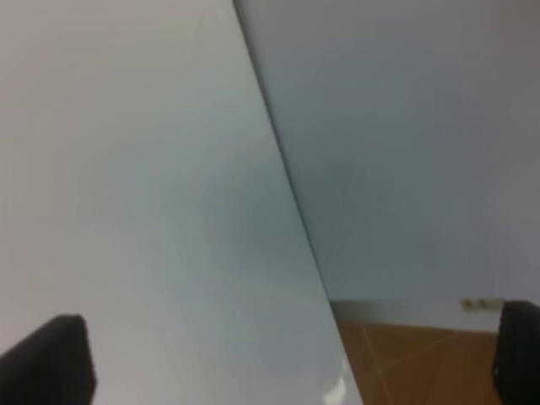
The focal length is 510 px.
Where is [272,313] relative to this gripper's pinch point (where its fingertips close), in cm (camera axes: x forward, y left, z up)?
(35.1, 0.2, -7.1)

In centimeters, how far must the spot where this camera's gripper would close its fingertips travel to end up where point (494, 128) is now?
34.9

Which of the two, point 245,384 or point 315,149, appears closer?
point 245,384

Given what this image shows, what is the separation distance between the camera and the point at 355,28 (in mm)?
455

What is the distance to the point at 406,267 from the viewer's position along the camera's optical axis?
51.8 cm

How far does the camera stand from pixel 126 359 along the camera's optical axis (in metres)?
0.433

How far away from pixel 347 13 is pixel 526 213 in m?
0.228

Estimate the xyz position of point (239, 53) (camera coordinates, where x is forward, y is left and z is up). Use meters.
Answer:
(0.513, 0.033, 0.149)

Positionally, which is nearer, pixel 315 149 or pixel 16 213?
pixel 16 213

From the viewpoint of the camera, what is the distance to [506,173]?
41.8 cm

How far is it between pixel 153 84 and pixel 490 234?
333 mm

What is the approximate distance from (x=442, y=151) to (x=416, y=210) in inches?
2.59

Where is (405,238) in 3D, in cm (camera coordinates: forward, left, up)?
(50.6, -13.1, -3.4)

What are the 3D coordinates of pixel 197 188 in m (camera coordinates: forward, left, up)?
(0.476, 0.069, 0.014)

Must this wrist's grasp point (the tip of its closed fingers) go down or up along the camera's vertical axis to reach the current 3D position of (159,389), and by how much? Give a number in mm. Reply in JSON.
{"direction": "down", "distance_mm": 126}

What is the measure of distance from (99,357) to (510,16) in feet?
1.349

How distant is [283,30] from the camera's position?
1.654 ft

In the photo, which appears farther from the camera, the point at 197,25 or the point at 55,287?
the point at 197,25

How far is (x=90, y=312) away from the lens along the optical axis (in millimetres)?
434

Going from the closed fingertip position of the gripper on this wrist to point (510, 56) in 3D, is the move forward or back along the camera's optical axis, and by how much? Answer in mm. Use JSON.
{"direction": "forward", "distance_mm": 260}

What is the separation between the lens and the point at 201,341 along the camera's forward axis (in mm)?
450

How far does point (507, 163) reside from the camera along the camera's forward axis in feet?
1.358

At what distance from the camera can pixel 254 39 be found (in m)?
0.526

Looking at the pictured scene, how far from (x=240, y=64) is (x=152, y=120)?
0.346 ft

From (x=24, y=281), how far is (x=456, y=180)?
0.373 m
